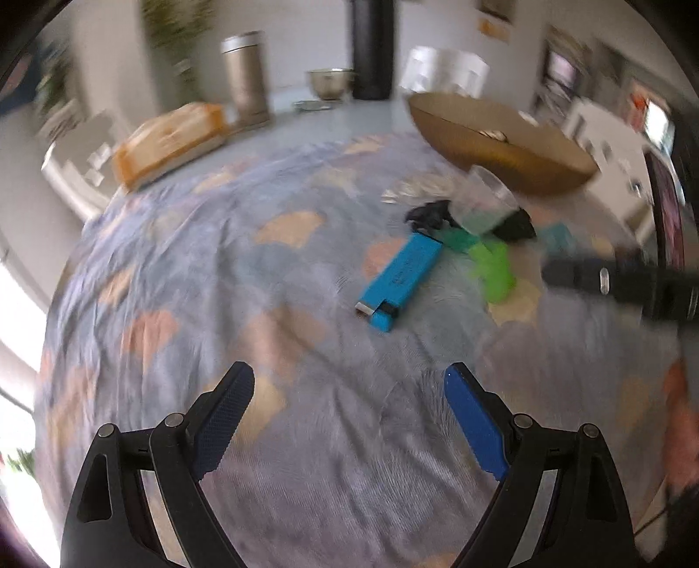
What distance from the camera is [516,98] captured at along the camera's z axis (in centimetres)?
99.9

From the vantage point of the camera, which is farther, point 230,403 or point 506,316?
point 506,316

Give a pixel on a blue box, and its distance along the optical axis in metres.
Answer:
(400, 279), 0.160 metres

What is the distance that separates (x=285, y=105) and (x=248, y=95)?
0.620 ft

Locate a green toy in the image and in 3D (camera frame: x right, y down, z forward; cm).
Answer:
[494,273], at (9.2, -1.2, 14.9)

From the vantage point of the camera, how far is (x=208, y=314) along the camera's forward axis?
15.9cm

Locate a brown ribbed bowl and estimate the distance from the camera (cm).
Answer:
(503, 161), 18.8 cm

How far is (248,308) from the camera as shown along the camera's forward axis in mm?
162

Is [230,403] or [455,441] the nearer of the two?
[230,403]

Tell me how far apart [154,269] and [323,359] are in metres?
0.166

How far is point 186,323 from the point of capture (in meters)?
0.155

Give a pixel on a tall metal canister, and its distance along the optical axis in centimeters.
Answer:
(247, 74), 32.4 centimeters

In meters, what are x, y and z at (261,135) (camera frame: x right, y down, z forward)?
(-0.138, -0.255, 0.369)

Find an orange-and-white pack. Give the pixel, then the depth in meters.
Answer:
(171, 140), 0.287 meters

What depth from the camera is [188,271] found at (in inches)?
7.19

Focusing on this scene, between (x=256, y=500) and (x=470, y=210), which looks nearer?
(x=256, y=500)

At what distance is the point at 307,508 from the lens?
9.3 cm

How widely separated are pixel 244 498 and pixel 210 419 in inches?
2.47

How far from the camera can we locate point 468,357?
5.46 inches

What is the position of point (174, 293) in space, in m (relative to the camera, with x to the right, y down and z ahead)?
(-0.127, 0.001, 0.170)

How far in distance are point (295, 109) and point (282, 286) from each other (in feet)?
1.655

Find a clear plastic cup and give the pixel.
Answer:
[483,201]

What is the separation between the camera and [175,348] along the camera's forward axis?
143mm
